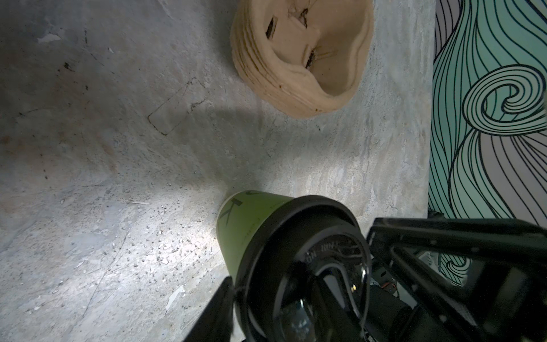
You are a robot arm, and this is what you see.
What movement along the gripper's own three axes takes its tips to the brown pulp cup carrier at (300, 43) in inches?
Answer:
1.2 right, 4.3 up, 6.0 forward
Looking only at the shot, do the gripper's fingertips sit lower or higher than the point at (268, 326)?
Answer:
higher
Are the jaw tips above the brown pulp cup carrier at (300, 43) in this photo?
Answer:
no
